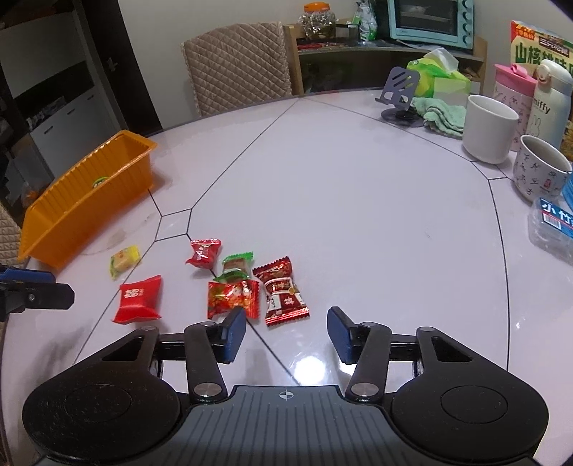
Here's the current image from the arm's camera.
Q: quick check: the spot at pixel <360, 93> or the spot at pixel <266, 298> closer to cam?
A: spot at pixel <266, 298>
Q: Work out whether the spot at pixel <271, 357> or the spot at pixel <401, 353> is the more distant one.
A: spot at pixel <271, 357>
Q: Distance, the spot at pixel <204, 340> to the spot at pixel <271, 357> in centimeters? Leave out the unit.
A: 12.3
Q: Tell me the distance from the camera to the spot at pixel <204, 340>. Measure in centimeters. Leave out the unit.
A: 8.1
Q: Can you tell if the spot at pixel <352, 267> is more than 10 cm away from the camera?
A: Yes
